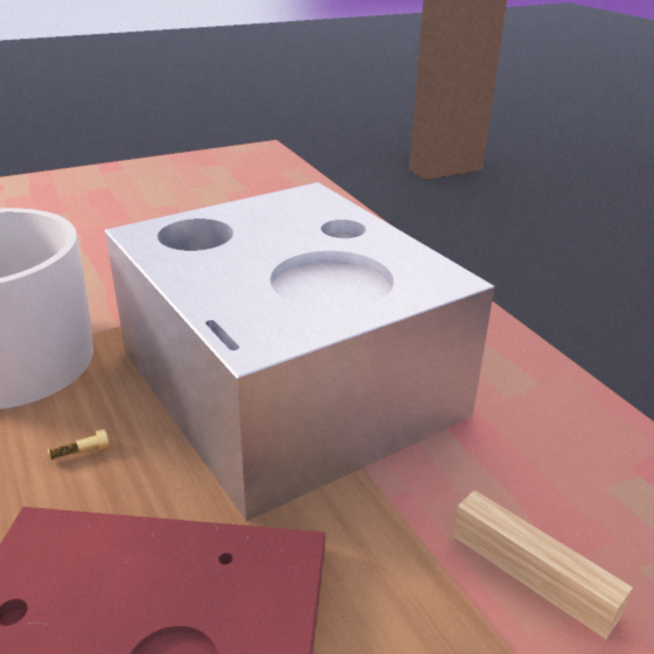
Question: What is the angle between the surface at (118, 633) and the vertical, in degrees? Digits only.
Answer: 90

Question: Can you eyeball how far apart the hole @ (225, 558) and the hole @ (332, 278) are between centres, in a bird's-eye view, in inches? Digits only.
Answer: 4.2

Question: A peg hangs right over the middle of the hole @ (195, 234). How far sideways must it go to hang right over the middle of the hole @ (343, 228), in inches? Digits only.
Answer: 2.9

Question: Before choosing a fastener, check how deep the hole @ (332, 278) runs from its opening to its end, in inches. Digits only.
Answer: 0.2

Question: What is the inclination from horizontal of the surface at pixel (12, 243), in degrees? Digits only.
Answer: 89

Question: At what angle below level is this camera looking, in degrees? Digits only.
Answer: 33

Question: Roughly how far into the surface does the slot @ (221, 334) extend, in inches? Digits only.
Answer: 0.2

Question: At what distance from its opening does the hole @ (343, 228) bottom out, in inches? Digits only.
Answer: 0.3

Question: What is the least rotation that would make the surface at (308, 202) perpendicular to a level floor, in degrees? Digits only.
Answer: 90

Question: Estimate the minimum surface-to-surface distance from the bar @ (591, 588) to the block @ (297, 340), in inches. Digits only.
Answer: 1.9

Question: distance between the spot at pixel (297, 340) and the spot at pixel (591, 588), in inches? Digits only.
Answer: 5.3

